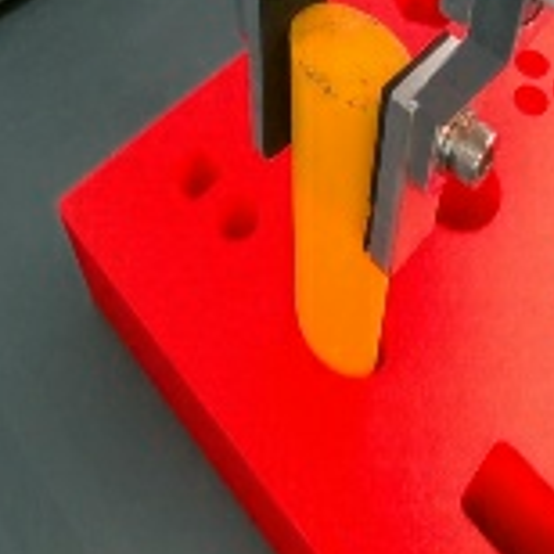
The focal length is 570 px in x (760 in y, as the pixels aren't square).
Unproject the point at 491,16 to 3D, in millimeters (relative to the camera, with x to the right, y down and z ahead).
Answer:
(41, -38, 106)

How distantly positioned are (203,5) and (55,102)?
0.103 metres

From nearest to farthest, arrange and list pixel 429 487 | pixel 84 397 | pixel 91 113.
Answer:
pixel 429 487 < pixel 84 397 < pixel 91 113

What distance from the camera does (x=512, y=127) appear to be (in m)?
0.237

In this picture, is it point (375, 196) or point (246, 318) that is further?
point (246, 318)

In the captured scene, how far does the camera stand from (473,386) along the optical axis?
0.182 m

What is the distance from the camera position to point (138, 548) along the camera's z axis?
0.688 ft

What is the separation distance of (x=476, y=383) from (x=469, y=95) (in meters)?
0.094

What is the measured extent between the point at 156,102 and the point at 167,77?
17 millimetres

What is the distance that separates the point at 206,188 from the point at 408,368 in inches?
4.27

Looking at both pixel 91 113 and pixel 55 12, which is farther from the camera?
pixel 55 12

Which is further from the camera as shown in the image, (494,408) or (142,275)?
(142,275)

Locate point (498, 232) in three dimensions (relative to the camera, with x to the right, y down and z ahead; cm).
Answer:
(8.5, -1.3, 21.2)

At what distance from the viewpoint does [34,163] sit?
0.303m

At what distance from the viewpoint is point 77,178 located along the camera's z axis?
297 millimetres

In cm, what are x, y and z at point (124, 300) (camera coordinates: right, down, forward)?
(-5.4, 0.6, 20.3)

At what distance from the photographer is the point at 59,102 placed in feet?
1.062

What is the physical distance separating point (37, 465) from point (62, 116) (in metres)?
0.155

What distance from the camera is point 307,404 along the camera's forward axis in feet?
0.595

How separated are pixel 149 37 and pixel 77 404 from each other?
0.186 metres

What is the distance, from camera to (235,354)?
0.191 meters

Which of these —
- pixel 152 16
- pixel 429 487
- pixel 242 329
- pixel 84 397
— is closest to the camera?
pixel 429 487

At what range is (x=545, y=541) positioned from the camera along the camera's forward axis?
0.178 m
